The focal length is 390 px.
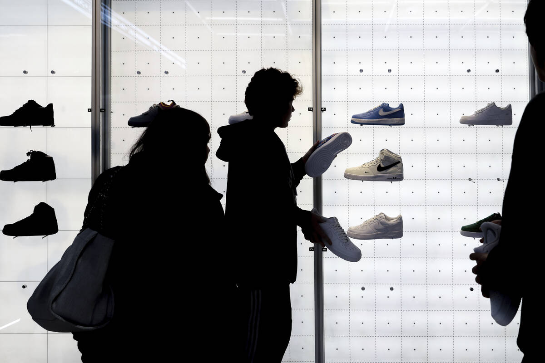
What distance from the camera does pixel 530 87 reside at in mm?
3129

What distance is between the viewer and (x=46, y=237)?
10.6 ft

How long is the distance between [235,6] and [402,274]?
2550mm

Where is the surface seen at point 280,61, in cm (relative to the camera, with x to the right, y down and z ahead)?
(6, -96, 313)

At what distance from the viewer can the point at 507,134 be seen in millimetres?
3168

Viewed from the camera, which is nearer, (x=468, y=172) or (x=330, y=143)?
(x=330, y=143)

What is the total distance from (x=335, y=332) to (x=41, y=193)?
2.66 metres

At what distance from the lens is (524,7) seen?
3.14 metres

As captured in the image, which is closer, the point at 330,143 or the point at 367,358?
the point at 330,143

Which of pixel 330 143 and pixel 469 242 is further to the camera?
pixel 469 242

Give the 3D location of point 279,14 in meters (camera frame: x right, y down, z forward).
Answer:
(0.05, -1.35, 3.15)

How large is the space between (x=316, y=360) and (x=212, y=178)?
5.44 ft

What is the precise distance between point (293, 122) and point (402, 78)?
37.4 inches

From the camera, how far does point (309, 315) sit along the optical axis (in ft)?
10.2

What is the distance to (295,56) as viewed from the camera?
3.13 m

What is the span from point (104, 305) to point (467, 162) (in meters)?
2.85

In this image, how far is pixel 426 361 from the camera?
10.2 feet

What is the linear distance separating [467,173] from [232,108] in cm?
196

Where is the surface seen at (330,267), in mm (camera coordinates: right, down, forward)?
(471, 694, 3160)

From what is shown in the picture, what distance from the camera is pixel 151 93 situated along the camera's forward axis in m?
3.20

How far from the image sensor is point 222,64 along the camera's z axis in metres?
3.19
